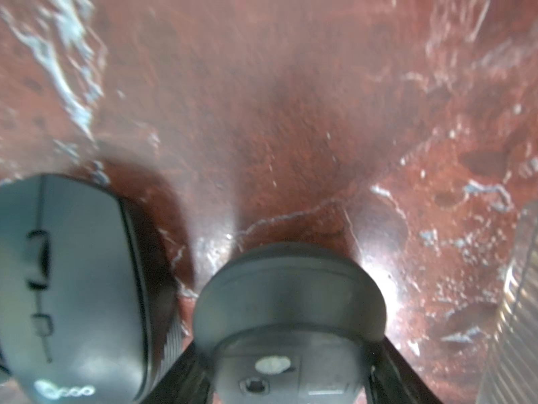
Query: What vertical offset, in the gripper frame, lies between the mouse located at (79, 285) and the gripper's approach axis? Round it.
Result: 0.03 m up
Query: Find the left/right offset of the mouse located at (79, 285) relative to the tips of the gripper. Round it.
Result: 0.07 m left
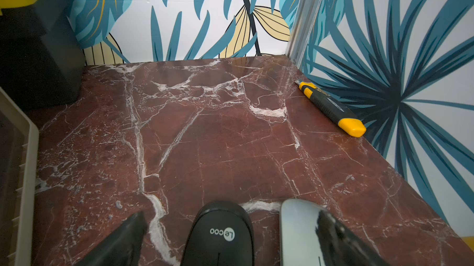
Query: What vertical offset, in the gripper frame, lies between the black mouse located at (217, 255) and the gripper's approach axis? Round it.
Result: 0.06 m down
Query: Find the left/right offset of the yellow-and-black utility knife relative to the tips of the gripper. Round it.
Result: 0.17 m right
